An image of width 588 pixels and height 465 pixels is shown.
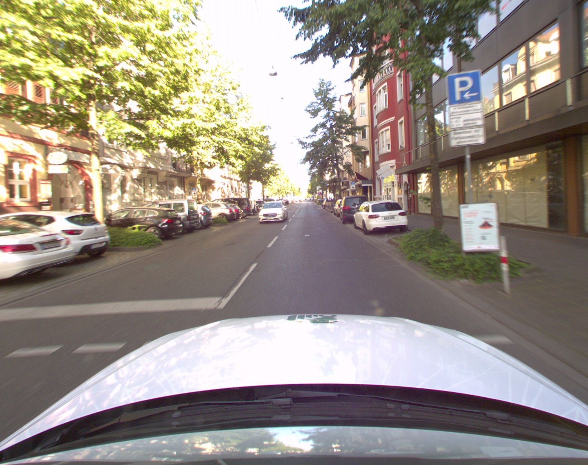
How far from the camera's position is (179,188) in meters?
30.0

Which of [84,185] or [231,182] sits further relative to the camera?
[231,182]

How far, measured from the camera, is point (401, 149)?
22.0 metres

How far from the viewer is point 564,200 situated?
27.1ft

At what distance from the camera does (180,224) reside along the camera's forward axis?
14266 mm

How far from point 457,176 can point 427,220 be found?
8.39ft

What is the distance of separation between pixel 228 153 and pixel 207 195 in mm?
18831

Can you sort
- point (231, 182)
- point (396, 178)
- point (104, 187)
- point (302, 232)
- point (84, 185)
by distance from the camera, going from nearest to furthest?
1. point (302, 232)
2. point (84, 185)
3. point (104, 187)
4. point (396, 178)
5. point (231, 182)

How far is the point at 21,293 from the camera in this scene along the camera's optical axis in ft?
20.2

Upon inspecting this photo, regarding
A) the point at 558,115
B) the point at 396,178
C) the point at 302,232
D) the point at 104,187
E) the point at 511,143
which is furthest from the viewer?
the point at 396,178

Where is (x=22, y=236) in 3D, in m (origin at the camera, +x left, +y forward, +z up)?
(5.51, 6.47, -0.05)

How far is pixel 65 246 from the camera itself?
7297 mm

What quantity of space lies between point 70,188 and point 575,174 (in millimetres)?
22955

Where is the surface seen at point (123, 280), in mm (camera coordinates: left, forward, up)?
(3616, 6778, -963)

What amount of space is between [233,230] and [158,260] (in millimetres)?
8514

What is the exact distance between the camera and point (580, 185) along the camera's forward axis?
25.3ft

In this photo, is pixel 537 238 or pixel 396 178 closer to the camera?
pixel 537 238

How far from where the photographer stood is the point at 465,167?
1336 cm

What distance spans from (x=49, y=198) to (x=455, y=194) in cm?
1982

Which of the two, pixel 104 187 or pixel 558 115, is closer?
pixel 558 115

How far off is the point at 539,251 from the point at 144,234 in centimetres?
1230

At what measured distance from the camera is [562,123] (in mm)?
6529

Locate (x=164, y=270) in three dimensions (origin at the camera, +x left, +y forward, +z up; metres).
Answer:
(3.05, 7.47, -0.84)
